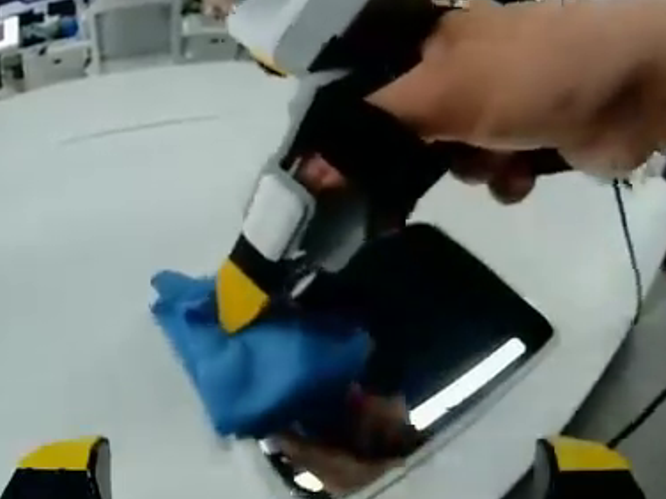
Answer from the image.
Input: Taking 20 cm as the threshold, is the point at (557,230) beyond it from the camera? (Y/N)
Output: Y
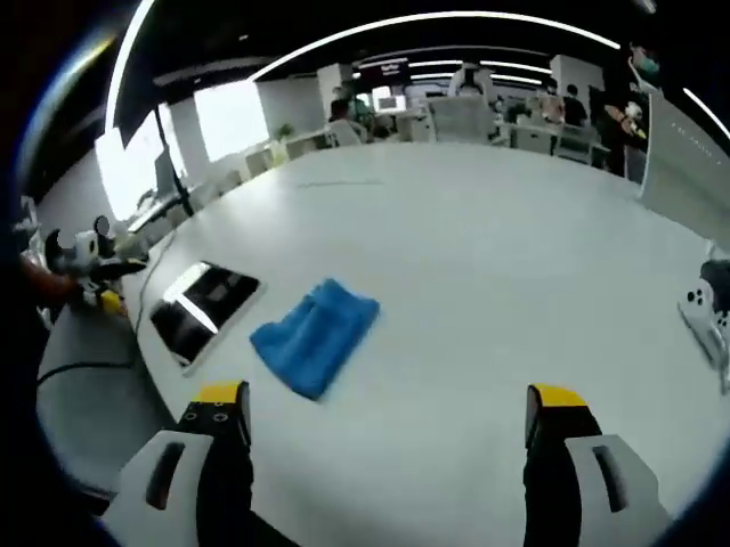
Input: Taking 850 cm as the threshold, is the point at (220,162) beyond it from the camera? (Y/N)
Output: N
